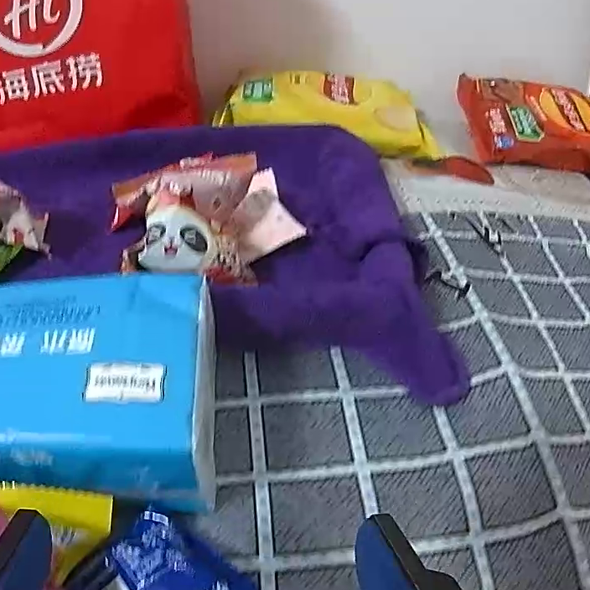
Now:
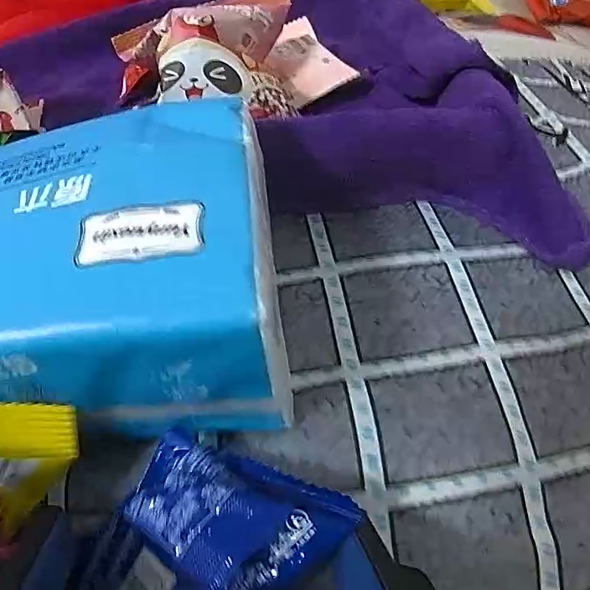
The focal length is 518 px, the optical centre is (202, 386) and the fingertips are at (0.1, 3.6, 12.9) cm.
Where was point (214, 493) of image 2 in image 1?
[173, 555]
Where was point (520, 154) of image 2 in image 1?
[409, 322]
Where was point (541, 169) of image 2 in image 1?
[425, 333]
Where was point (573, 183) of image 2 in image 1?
[462, 333]
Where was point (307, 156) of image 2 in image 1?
[248, 316]
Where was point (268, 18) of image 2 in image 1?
[236, 184]
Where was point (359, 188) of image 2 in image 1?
[285, 339]
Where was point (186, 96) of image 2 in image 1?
[164, 253]
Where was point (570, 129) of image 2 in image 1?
[473, 283]
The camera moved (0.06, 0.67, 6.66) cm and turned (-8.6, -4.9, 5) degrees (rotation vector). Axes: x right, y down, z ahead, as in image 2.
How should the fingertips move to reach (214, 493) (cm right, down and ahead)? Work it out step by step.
In image 1: (173, 555)
Lens distortion: too large to triangulate
Depth ≈ 11.1 cm
Right of the camera = (x - centre x) * depth / focal length = (214 - 202) * 11.1 / 518 = 0.3 cm
Down from the camera = (y - centre y) * depth / focal length = (493 - 386) * 11.1 / 518 = 2.3 cm
From the fingertips = (right, down, depth) - fingertips = (0.3, 2.3, 11.1) - (0.1, 3.6, 12.9) = (0.2, -1.3, -1.8) cm
Would closing now pinch that exact spot? maybe
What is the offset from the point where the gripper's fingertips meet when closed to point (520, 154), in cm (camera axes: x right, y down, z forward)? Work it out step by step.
In image 1: (409, 322)
Lens distortion: too large to triangulate
Depth ≈ 13.5 cm
Right of the camera ≈ 10.5 cm
Down from the camera ≈ -7.7 cm
From the fingertips = (right, down, depth) - fingertips = (10.5, -7.7, 13.5) - (0.1, 3.6, 12.9) = (10.4, -11.3, 0.6) cm
Would closing now pinch that exact spot? no
